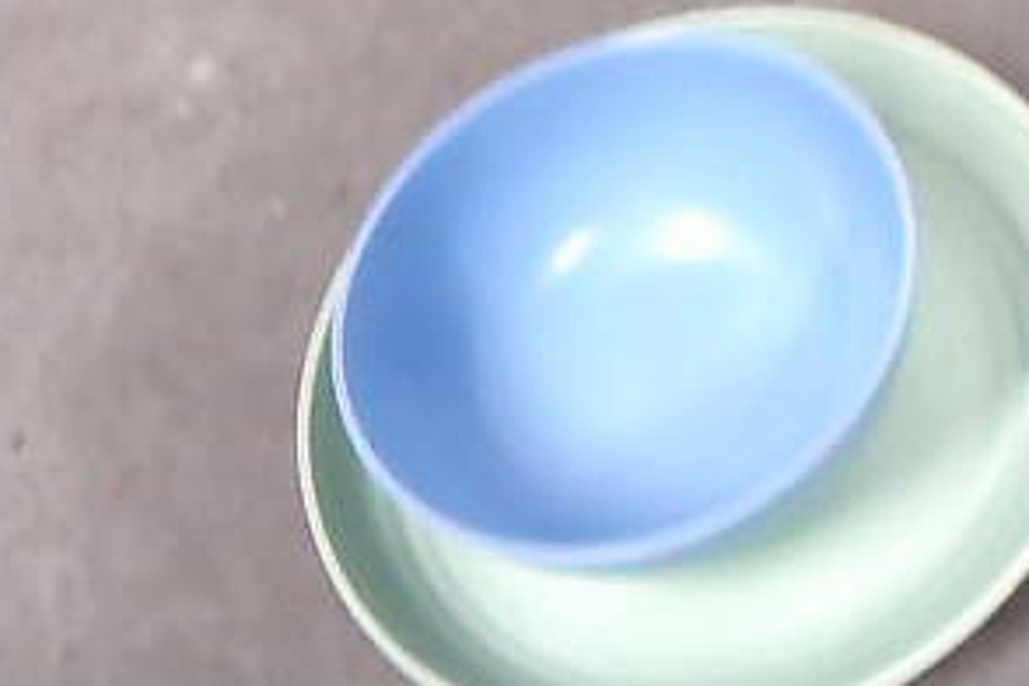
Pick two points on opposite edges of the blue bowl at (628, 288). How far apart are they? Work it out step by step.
True size: about 13.7 cm
Edge pixels: (351, 435), (896, 163)
Size in pixels = sqrt((896 - 351)^2 + (435 - 163)^2) = 609 px
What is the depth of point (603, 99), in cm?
39.3
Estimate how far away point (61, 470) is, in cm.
45.6
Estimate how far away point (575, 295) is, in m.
0.419
